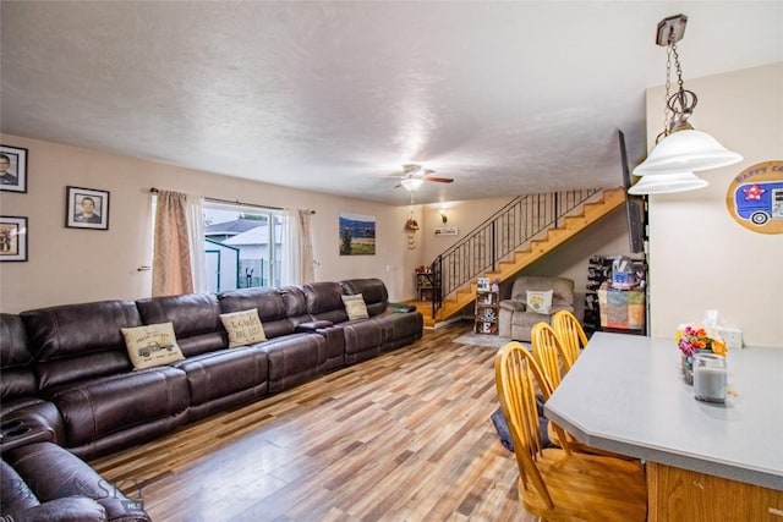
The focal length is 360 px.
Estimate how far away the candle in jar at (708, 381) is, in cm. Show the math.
Edges: (710, 353), (710, 402)
Actual span ≈ 16.4 cm
Apparent span = 402 - 353 = 49 px
Distance = focal length * actual span / apparent span = 360 * 16.4 / 49 = 120.5 cm
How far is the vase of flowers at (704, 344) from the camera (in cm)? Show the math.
Edges: (690, 324), (690, 384)
Actual span ≈ 24.2 cm
Apparent span = 384 - 324 = 60 px
Distance = focal length * actual span / apparent span = 360 * 24.2 / 60 = 145.2 cm
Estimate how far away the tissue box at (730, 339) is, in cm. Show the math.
Edges: (720, 334), (742, 334)
Actual span ≈ 12.0 cm
Apparent span = 742 - 720 = 22 px
Distance = focal length * actual span / apparent span = 360 * 12.0 / 22 = 196.4 cm
